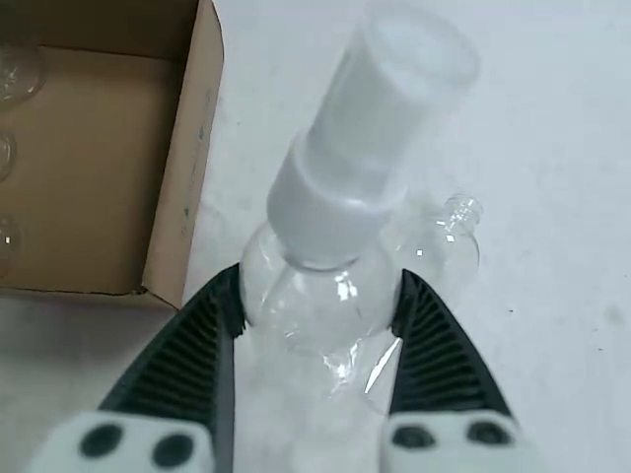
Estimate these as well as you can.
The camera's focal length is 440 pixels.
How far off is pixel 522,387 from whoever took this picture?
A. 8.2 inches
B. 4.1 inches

A

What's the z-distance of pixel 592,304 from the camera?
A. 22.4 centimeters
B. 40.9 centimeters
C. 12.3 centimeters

A

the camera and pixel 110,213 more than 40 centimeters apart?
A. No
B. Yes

A

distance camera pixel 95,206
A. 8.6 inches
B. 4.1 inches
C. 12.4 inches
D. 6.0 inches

A

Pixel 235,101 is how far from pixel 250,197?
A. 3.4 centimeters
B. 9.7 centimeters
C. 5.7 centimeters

C

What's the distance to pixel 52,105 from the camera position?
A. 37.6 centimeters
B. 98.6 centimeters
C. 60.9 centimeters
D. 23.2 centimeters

D

